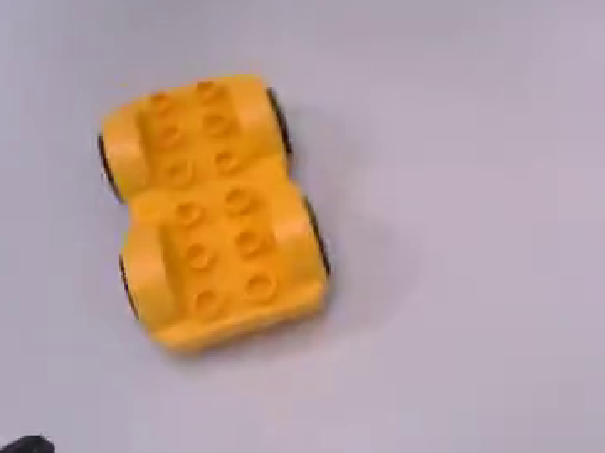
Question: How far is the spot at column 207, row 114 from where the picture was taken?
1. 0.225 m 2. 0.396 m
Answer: 1

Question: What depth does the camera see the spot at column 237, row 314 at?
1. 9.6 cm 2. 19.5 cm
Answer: 2

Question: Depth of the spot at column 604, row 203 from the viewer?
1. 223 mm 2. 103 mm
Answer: 1

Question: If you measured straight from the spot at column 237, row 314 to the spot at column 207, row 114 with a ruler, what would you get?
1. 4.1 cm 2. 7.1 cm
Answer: 2

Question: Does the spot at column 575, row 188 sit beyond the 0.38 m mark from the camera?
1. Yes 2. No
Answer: 2

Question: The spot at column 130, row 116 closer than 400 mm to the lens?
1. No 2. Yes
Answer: 2

